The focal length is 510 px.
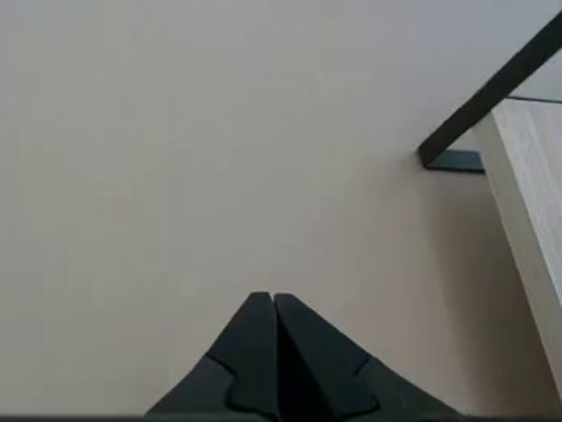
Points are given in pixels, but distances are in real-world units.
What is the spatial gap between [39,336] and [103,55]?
0.116 metres

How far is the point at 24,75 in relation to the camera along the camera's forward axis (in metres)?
0.184

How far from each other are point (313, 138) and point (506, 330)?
112 millimetres

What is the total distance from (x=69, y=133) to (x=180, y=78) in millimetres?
54

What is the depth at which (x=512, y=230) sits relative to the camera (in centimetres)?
19.5

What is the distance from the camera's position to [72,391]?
0.145 metres

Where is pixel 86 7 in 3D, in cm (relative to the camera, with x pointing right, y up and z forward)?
(-8.3, 8.7, 21.1)

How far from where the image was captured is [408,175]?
232 millimetres

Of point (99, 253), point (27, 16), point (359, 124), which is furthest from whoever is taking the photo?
point (359, 124)

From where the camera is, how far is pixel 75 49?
0.648 feet

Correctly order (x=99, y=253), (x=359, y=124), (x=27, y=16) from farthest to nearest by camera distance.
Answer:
(x=359, y=124) → (x=27, y=16) → (x=99, y=253)

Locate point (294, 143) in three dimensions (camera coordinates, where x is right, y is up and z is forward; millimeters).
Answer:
(5, 29, 217)

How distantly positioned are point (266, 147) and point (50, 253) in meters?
0.095

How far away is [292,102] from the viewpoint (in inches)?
8.97

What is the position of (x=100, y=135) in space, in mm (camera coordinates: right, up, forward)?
(-68, 28, 184)

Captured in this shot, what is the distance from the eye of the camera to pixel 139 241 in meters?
0.172

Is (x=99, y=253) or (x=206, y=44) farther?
(x=206, y=44)

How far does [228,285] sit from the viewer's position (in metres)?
0.177

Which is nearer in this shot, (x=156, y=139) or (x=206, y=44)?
(x=156, y=139)

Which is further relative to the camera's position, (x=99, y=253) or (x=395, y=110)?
(x=395, y=110)

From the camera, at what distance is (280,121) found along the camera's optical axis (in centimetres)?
22.0

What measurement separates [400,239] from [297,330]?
135mm

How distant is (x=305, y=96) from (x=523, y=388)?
0.150 m
